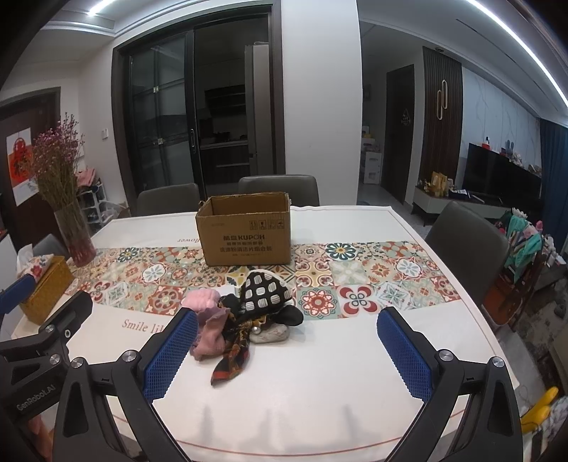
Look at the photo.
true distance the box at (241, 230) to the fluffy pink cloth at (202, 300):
19.8 cm
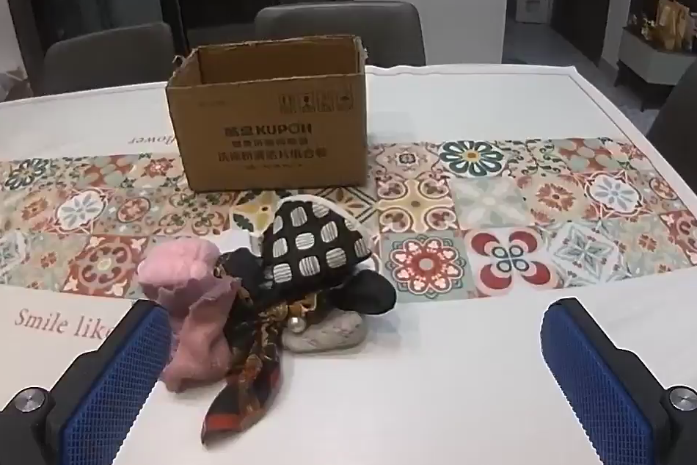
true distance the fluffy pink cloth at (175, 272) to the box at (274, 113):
21.3 cm
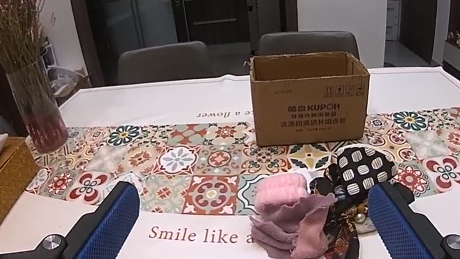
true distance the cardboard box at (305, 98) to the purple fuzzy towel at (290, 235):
26.0 cm
